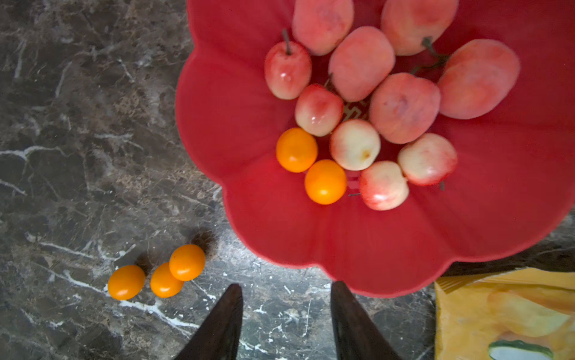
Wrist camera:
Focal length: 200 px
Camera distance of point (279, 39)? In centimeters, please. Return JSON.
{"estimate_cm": 16.1}
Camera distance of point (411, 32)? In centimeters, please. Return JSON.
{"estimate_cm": 12.4}
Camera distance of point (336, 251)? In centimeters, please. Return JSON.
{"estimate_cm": 15.1}
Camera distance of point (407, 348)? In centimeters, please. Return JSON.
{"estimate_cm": 20.2}
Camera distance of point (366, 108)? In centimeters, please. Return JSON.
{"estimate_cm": 16.3}
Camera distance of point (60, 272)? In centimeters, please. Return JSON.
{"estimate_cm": 26.5}
